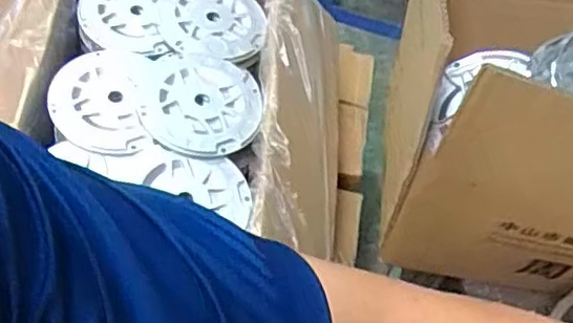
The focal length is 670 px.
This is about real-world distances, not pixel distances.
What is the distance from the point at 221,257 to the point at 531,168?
420 millimetres

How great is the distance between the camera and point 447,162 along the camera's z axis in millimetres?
630

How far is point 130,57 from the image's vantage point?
30.10 inches

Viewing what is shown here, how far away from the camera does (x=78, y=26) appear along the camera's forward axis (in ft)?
2.56

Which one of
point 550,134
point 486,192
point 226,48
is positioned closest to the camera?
point 550,134

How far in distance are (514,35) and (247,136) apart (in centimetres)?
33.1

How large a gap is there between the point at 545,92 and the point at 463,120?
0.07 m

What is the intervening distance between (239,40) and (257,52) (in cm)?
2.6

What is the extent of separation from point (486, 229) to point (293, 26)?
1.026 ft

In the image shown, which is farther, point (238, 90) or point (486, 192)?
point (238, 90)

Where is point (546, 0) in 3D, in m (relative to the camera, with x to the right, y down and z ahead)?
(0.280, -0.174, 0.752)

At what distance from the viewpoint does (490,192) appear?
647mm

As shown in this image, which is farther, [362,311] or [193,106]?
[193,106]

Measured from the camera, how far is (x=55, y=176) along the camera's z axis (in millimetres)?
240

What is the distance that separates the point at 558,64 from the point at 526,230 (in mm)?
167

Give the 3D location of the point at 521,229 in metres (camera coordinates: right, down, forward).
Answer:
(0.228, 0.066, 0.673)

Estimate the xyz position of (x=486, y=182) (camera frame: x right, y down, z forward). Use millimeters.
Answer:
(185, 20, 639)

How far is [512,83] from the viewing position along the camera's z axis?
0.53m

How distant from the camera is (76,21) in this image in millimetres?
781

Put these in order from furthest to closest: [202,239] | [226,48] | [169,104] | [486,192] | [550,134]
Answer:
[226,48], [169,104], [486,192], [550,134], [202,239]

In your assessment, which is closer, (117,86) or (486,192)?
(486,192)

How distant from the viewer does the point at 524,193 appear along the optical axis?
636mm

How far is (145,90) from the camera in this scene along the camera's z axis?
729mm
